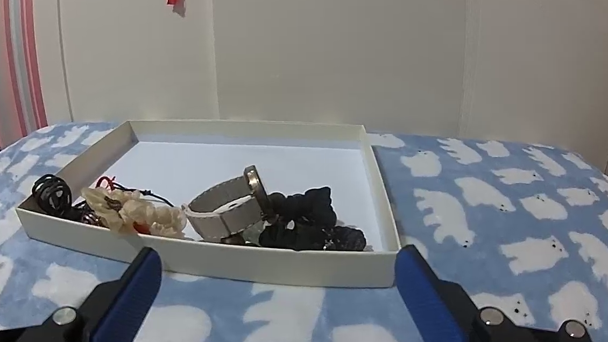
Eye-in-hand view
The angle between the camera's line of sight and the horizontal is 28°.
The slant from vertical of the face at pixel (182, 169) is 89°.
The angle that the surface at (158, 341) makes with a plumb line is 90°.
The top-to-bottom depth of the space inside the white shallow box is 3 cm.
